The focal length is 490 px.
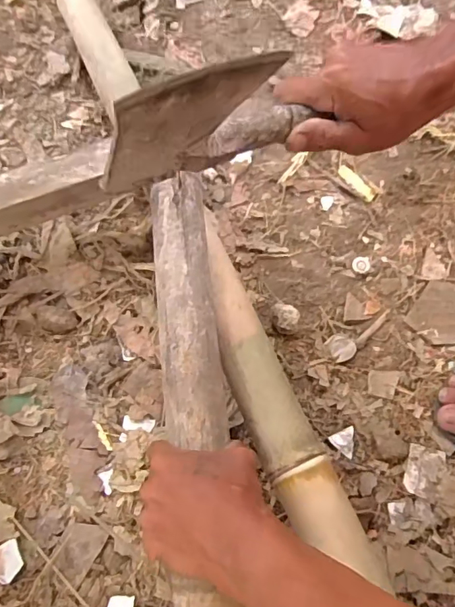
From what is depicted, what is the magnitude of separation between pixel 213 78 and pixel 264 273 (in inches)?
14.79

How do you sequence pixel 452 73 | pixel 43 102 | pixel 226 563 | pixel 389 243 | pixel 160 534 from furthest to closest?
pixel 43 102 → pixel 389 243 → pixel 452 73 → pixel 160 534 → pixel 226 563

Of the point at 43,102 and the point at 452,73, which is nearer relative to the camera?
the point at 452,73

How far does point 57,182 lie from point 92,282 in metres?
0.121

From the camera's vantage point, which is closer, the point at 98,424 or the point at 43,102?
the point at 98,424

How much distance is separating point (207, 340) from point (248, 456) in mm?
129

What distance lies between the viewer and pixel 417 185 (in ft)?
2.316

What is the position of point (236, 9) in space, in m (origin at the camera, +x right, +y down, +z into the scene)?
(0.013, -0.462, 0.858)

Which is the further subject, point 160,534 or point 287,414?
point 287,414

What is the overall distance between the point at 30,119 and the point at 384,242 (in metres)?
0.553

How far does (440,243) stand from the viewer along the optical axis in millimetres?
671

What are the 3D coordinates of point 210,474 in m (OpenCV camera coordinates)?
(-0.014, 0.137, 0.371)

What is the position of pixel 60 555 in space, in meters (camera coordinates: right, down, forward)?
(-0.176, 0.265, 0.473)

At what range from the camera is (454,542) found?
1.595 feet

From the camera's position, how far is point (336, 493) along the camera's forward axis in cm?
42.6

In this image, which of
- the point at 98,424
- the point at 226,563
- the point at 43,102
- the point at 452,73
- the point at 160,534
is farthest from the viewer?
the point at 43,102

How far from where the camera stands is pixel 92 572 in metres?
0.474

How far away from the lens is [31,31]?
85.7 cm

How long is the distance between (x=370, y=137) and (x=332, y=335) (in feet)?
0.833

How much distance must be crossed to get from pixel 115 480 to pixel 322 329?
1.018ft

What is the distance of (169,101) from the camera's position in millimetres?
288

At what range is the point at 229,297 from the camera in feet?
1.754

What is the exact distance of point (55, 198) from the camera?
1.876 ft
